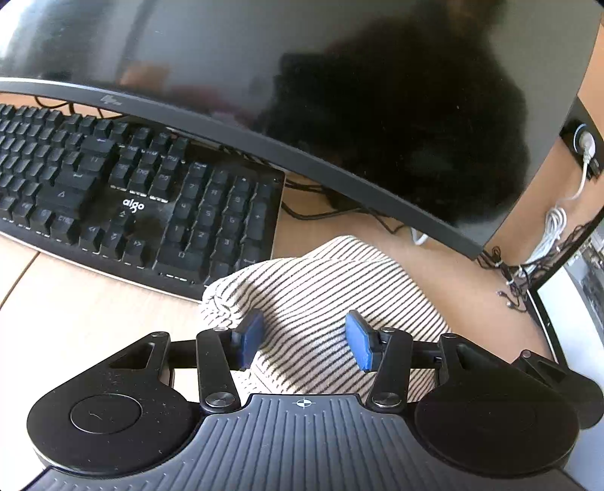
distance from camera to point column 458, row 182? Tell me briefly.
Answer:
0.200m, roughly.
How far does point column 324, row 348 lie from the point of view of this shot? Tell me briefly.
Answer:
Roughly 0.147m from the viewpoint.
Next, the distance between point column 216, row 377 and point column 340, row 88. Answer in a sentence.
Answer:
The distance is about 0.178m.
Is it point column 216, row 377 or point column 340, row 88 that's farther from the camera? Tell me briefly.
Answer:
Farther: point column 340, row 88
